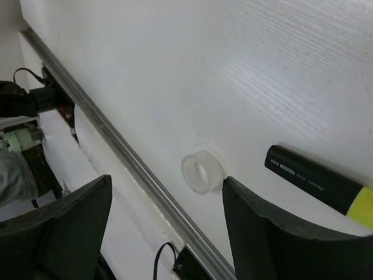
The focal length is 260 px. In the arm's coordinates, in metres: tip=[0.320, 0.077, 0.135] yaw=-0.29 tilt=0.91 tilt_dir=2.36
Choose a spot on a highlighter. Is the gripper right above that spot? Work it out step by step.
Highlighter: pixel (316, 182)
Going straight down, the gripper lands at: (276, 126)
Gap right in the image ≈ 0.047 m
Gap up in the image ≈ -0.028 m
Image right, in the arm's axes = (cos(yaw), sin(yaw)) = (cos(-0.29), sin(-0.29)) = (0.958, -0.286)
Image up, in the arm's axes = (-sin(yaw), cos(yaw)) = (0.286, 0.958)
Move = gap right × image right + gap up × image up = 0.047 × (0.958, -0.286) + (-0.028) × (0.286, 0.958) = (0.037, -0.040) m
Goal = tip + move = (0.320, 0.077) + (0.037, -0.040) = (0.357, 0.037) m
Distance to move = √(0.037² + (-0.040)²) = 0.054 m
Lined up (within 0.02 m)? 0.054 ≥ 0.02, so no
